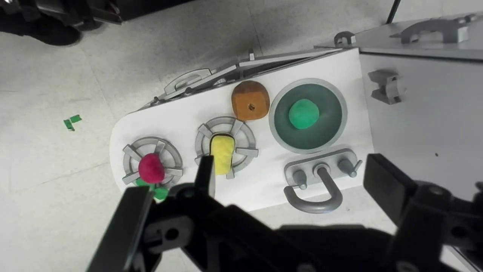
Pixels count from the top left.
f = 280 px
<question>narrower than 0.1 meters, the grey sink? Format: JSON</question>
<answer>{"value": false}</answer>
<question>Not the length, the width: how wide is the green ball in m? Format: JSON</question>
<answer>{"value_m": 0.064}</answer>
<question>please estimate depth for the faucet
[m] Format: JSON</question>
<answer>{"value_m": 0.470}</answer>
